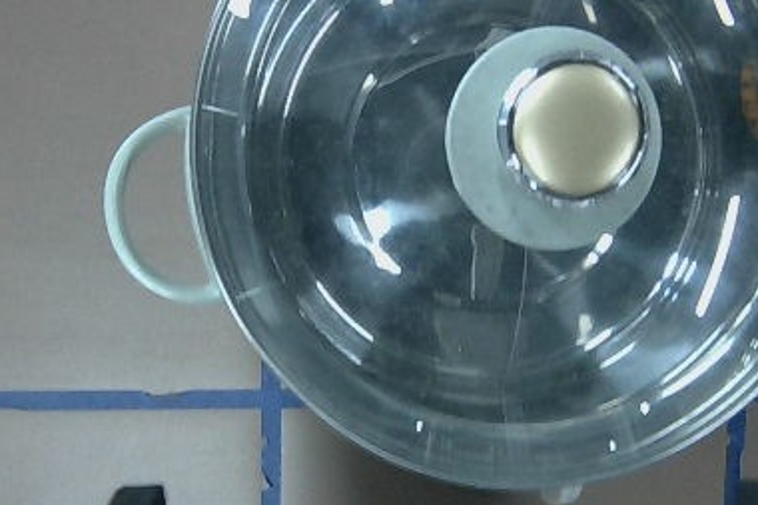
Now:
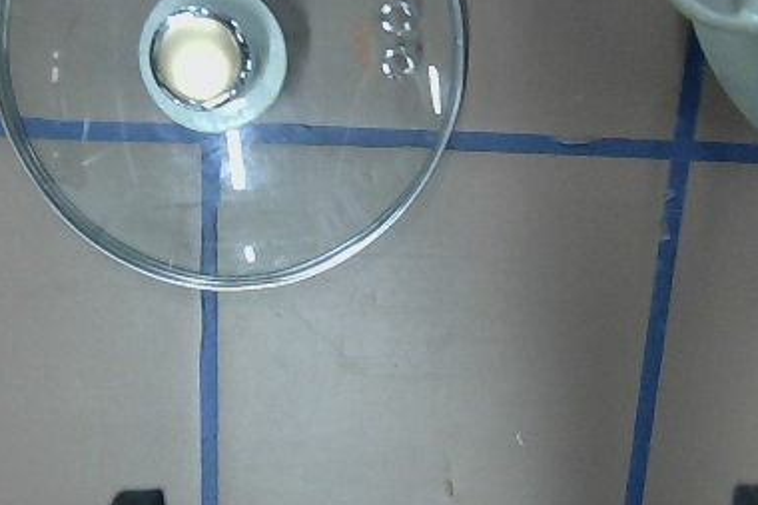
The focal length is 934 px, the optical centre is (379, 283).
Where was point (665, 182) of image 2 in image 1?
[258, 430]
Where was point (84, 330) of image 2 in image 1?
out of view
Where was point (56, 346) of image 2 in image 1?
out of view
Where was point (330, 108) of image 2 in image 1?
out of view
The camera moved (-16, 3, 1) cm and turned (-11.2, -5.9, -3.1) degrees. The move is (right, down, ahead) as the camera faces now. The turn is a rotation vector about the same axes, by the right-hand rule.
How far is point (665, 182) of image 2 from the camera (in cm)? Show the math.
Same point in image 1: (258, 430)
Lens distortion: small
Without the rotation = (258, 430) rotated by (11.2, 5.9, 3.1) degrees = (353, 242)
Parallax in x = 353 - 665 = -312 px
Pixels from centre = 353 - 379 = -26 px
Depth = (focal length * move right - pixels from centre * move ahead) / parallax = (934 * (-16) - (-26) * 1) / (-312) = (-14944 - (-26)) / (-312) = -14918 / (-312) = 47.8 cm
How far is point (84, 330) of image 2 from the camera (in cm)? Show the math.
Same point in image 1: out of view, so can't triangulate
Depth ≈ 52.0 cm
